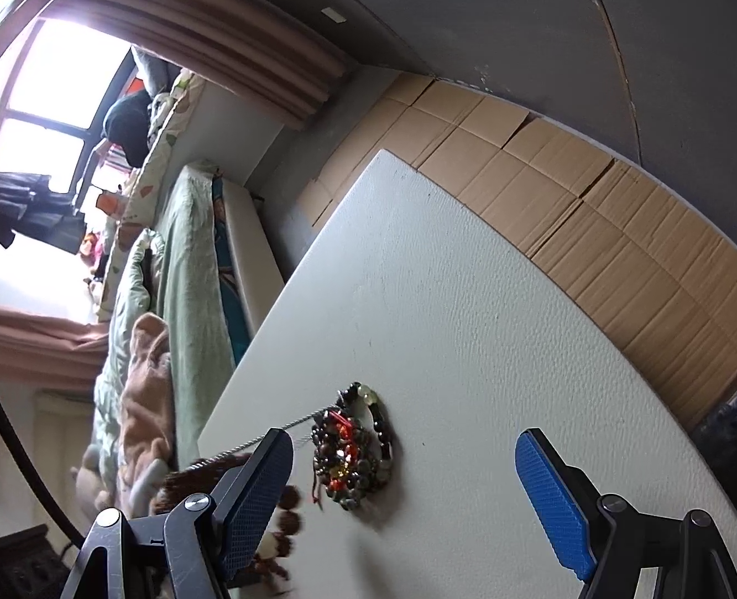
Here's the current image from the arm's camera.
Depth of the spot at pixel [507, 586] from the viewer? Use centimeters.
11.1

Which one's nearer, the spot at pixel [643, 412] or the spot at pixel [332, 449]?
spot at pixel [643, 412]

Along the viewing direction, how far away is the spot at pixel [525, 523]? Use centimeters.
11.8

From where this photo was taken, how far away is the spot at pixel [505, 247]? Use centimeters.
16.4

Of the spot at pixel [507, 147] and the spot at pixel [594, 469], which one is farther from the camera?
spot at pixel [507, 147]

